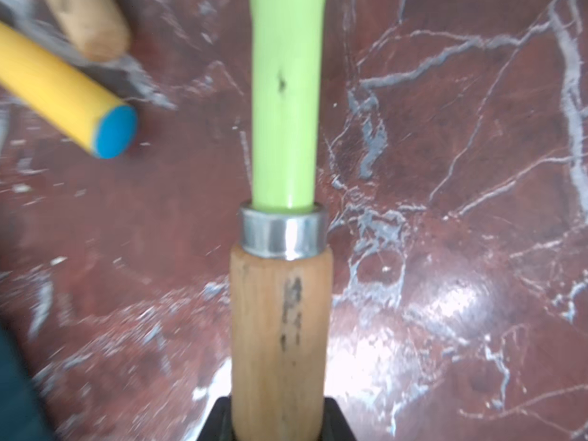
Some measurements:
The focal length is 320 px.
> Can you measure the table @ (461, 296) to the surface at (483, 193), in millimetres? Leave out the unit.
44
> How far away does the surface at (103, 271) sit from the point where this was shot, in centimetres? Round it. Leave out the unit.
16
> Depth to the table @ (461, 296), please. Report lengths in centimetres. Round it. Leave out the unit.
15
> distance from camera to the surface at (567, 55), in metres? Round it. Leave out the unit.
0.14
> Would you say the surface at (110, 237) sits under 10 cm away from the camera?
no
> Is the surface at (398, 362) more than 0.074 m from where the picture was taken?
yes
